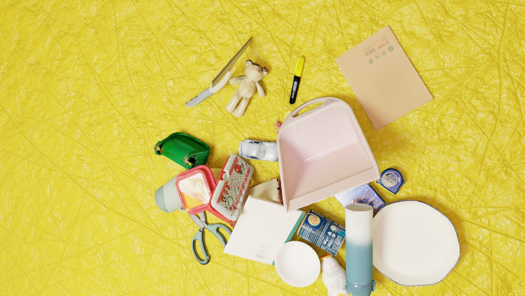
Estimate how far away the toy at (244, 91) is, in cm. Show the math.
Opposite edges: (265, 67), (226, 110)
Real size: about 15.7 cm
Apparent size = sqrt((265 - 226)^2 + (110 - 67)^2) = 58 px
Focal length: about 380 px
Distance = focal length * real size / apparent size = 380 * 15.7 / 58 = 102.9 cm
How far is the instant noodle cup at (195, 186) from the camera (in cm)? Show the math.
Opposite edges: (197, 165), (197, 213)
Real size: about 12.9 cm
Apparent size = 213 - 165 = 48 px
Distance = focal length * real size / apparent size = 380 * 12.9 / 48 = 102.1 cm
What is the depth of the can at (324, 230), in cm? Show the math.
Opposite edges: (302, 221), (342, 243)
Real size: about 11.3 cm
Apparent size = sqrt((342 - 302)^2 + (243 - 221)^2) = 46 px
Distance = focal length * real size / apparent size = 380 * 11.3 / 46 = 93.3 cm
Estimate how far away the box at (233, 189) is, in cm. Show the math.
Opposite edges: (242, 158), (221, 219)
Real size: about 16.4 cm
Apparent size = sqrt((242 - 221)^2 + (219 - 158)^2) = 65 px
Distance = focal length * real size / apparent size = 380 * 16.4 / 65 = 95.9 cm
